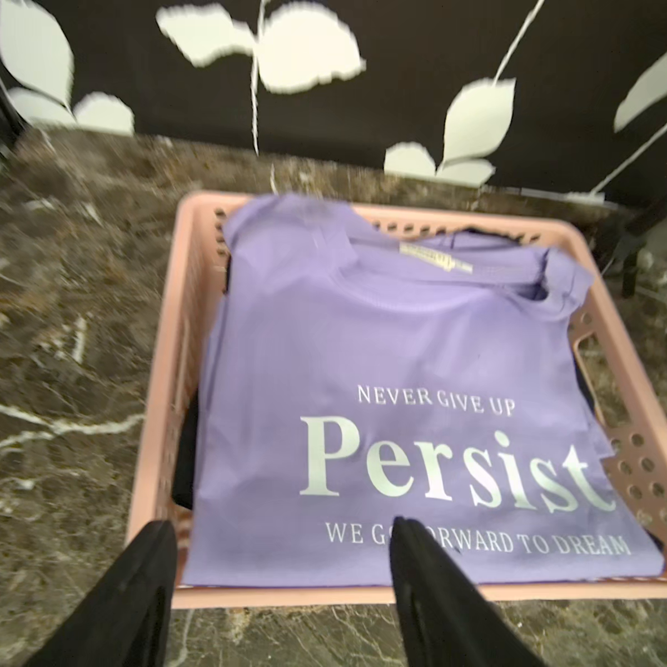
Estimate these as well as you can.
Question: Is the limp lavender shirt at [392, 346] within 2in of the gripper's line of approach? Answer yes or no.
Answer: No.

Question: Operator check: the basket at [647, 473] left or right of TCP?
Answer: Right.

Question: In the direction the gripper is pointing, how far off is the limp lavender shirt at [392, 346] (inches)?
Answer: 6.7in.

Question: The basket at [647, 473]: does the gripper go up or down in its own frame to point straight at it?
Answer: Down.

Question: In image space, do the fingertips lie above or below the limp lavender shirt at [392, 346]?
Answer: Below.

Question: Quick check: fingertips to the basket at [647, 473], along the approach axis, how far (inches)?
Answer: 4.6in.

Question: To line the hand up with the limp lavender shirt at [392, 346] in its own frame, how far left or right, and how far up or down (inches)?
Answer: Right 3.1in, then down 1.8in.

